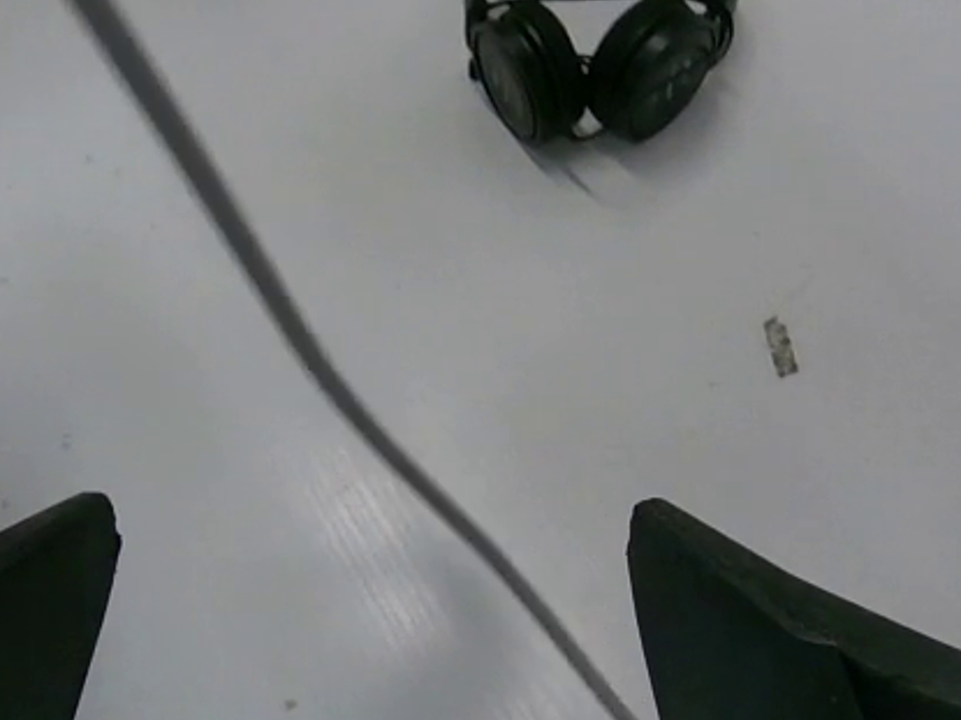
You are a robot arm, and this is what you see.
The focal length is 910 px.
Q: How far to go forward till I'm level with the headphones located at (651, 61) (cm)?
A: 31.7
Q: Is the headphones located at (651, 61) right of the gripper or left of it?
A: right
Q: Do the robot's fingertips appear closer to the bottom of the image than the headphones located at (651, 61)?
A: yes
